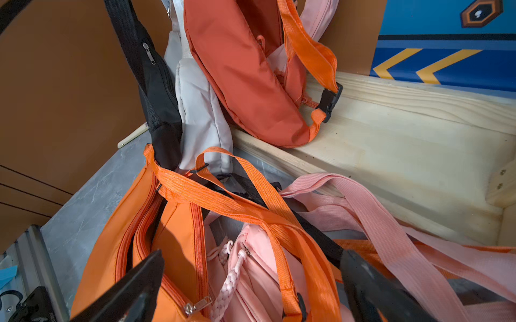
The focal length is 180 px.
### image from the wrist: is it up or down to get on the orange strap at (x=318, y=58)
up

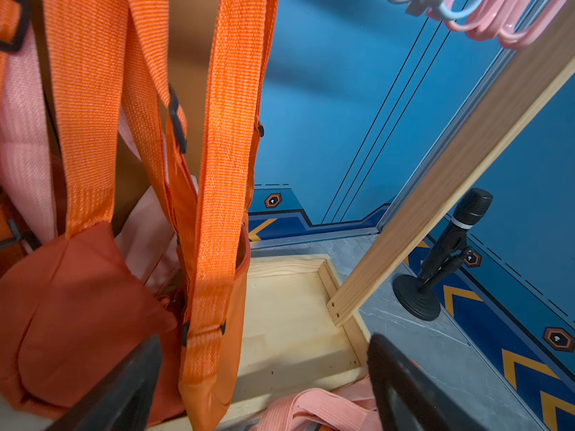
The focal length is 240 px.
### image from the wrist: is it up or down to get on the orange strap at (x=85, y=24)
up

